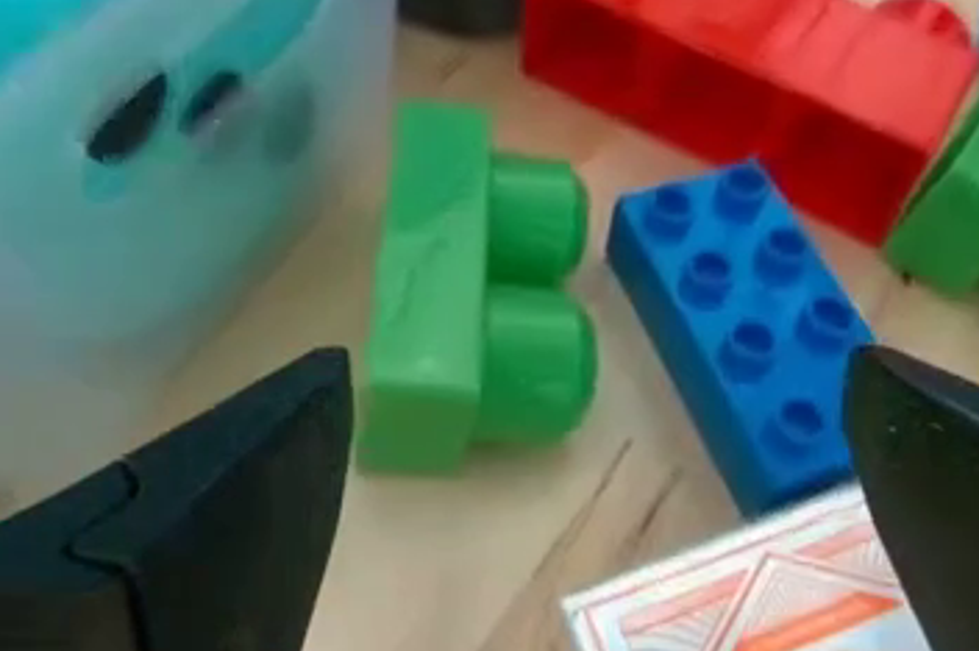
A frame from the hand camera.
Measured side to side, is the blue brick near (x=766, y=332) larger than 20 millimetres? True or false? true
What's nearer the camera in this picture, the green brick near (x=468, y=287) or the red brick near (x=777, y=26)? green brick
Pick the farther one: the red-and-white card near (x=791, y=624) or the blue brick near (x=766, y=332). blue brick
